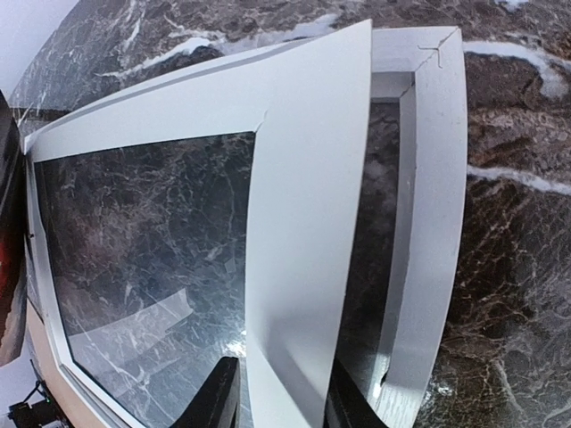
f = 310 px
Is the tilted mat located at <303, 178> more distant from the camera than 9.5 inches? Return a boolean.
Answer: false
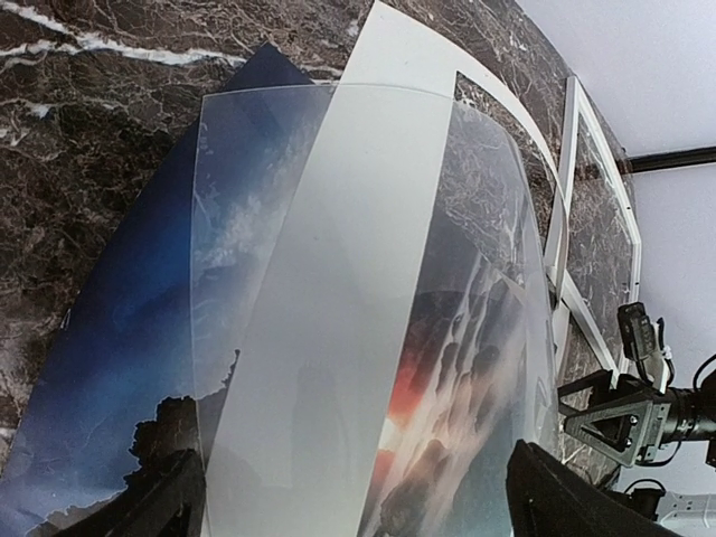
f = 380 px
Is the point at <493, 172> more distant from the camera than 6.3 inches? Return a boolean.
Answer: true
